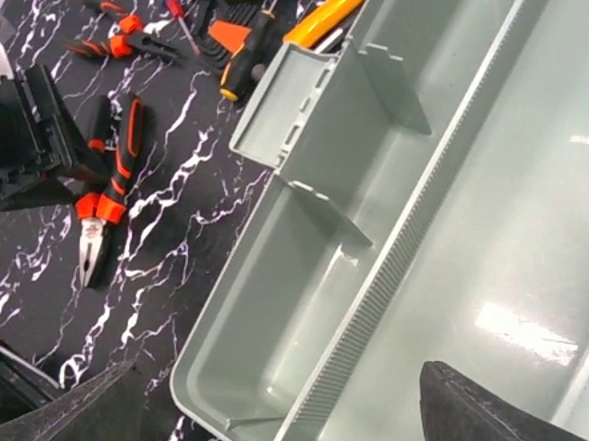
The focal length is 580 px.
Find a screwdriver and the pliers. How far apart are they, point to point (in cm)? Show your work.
Screwdriver: pixel (248, 57), depth ≈ 52.1 cm
Pliers: pixel (99, 205), depth ≈ 55.6 cm
Difference across the image ≈ 19.4 cm
Depth difference = 55.6 - 52.1 = 3.5 cm
Distance = √(difference across the image² + depth difference²) = √(19.4² + 3.5²) = 19.7 cm
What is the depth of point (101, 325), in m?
0.548
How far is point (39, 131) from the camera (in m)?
0.478
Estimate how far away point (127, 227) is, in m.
0.561
